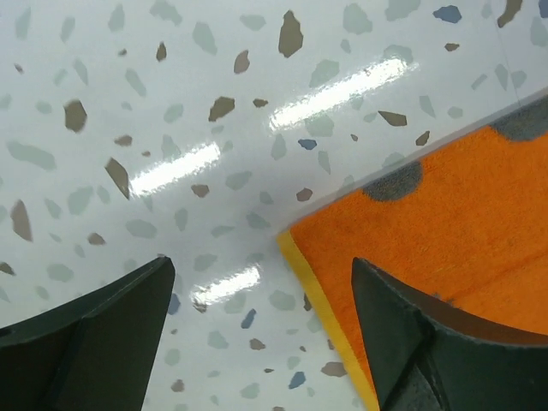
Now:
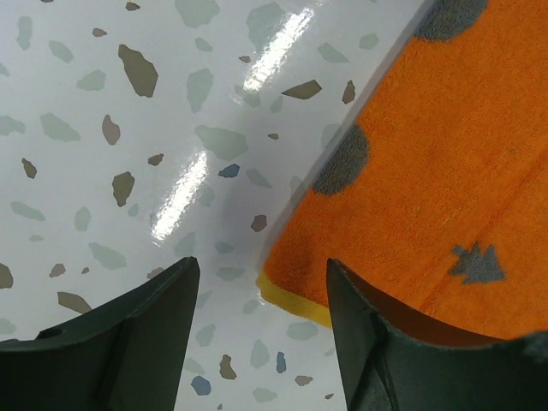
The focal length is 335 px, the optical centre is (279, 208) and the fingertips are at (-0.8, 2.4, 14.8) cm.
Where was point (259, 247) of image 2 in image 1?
[292, 214]
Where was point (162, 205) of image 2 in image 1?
[241, 139]
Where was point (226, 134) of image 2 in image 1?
[322, 115]
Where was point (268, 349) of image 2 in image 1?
[246, 302]
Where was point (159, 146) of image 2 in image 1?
[269, 95]
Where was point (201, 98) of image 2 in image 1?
[321, 80]
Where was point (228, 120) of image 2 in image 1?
[330, 106]
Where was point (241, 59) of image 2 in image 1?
[365, 72]
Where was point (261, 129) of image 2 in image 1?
[349, 127]
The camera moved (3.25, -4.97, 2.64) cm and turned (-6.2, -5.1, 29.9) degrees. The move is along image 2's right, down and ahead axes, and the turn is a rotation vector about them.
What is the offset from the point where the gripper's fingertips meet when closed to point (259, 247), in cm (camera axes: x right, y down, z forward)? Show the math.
In image 1: (292, 214)
Lens distortion: small
Without the rotation = (292, 214) rotated by (6.2, 5.1, -29.9) degrees = (313, 164)
Parallax in y = 164 - 247 = -83 px
Pixels from centre = 164 - 208 = -44 px
Depth = (focal length * move down - pixels from centre * move ahead) / parallax = (335 * (-4.97) - (-44) * 2.64) / (-83) = (-1664.95 - (-116.16)) / (-83) = -1548.79 / (-83) = 18.7 cm
Right of the camera = (x - centre x) * depth / focal length = (259 - 279) * 18.7 / 335 = -1.1 cm
Down from the camera = (y - centre y) * depth / focal length = (247 - 208) * 18.7 / 335 = 2.2 cm
From the fingertips = (right, down, depth) - fingertips = (-1.1, 2.2, 18.7) - (-0.8, 2.4, 14.8) = (-0.3, -0.2, 3.9) cm
Between the fingers? no
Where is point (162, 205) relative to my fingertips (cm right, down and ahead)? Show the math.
In image 1: (241, 139)
Lens distortion: small
Without the rotation = (241, 139) rotated by (6.2, 5.1, -29.9) degrees = (230, 124)
Parallax in y = 124 - 205 = -81 px
Pixels from centre = 124 - 208 = -84 px
Depth = (focal length * move down - pixels from centre * move ahead) / parallax = (335 * (-4.97) - (-84) * 2.64) / (-81) = (-1664.95 - (-221.76)) / (-81) = -1443.19 / (-81) = 17.8 cm
Right of the camera = (x - centre x) * depth / focal length = (162 - 279) * 17.8 / 335 = -6.2 cm
Down from the camera = (y - centre y) * depth / focal length = (205 - 208) * 17.8 / 335 = -0.2 cm
From the fingertips = (right, down, depth) - fingertips = (-6.2, -0.2, 17.8) - (-0.8, 2.4, 14.8) = (-5.4, -2.6, 3.0) cm
Between the fingers? no
